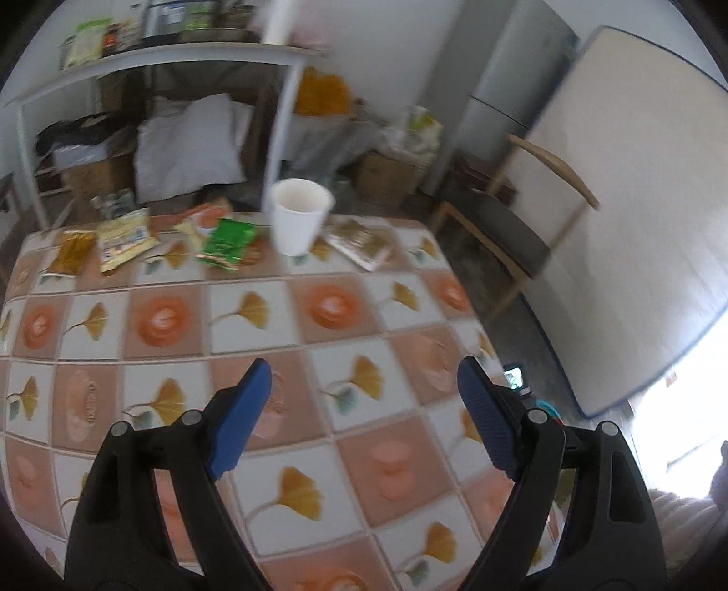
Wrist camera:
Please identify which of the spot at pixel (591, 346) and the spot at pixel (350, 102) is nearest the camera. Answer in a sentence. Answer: The spot at pixel (591, 346) and the spot at pixel (350, 102) differ in depth, and the closer of them is the spot at pixel (591, 346).
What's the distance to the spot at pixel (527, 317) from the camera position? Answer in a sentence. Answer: From where the picture was taken, the spot at pixel (527, 317) is about 128.4 cm away.
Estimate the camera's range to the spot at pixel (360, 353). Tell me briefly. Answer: The depth of the spot at pixel (360, 353) is 30.0 cm.
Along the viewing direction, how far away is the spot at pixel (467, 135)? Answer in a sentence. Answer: The spot at pixel (467, 135) has a depth from the camera of 142.4 cm.
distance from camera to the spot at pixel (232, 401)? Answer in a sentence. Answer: From where the picture was taken, the spot at pixel (232, 401) is about 8.0 cm away.
